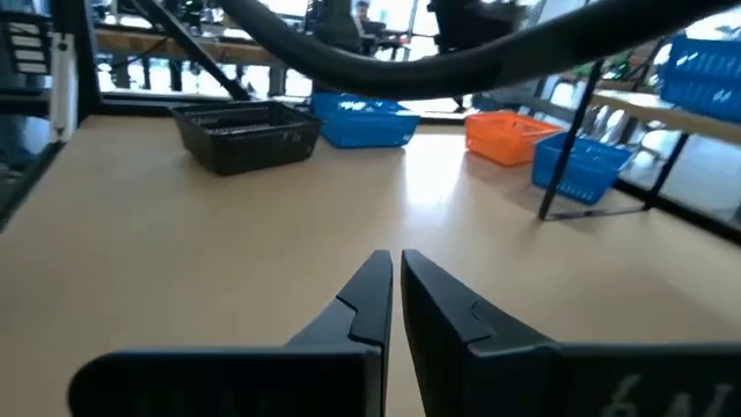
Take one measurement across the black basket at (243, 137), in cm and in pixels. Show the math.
Physical size ≈ 16.2 cm
Edges: (183, 142), (318, 131)
Apparent size = sqrt((318 - 183)^2 + (142 - 131)^2) = 135 px
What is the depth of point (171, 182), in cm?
38.8
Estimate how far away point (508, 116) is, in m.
0.706
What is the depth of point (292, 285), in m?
0.277
